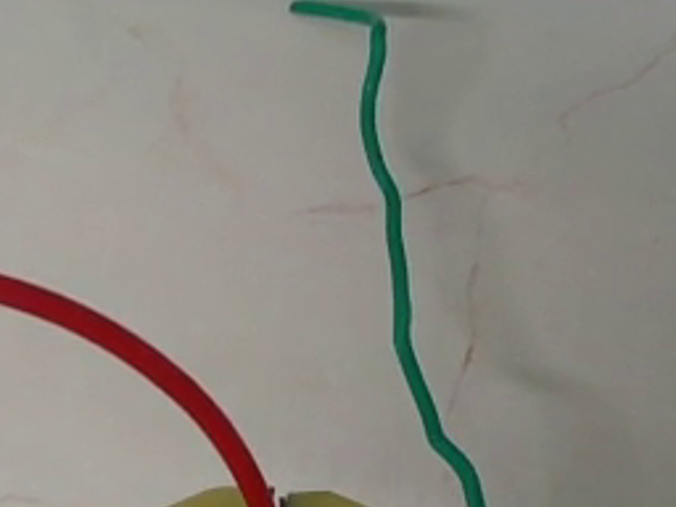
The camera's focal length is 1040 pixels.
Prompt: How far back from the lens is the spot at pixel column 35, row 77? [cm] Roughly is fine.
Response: 24 cm.

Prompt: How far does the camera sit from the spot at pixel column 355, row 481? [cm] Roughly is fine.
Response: 20 cm.

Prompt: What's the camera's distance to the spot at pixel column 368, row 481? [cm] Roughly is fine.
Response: Approximately 20 cm.

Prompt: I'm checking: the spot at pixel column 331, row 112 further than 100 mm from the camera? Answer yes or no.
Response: Yes

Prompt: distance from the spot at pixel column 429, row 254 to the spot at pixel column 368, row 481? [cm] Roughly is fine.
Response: Roughly 5 cm in a straight line.

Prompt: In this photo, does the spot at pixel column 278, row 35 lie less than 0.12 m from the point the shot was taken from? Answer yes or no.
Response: No

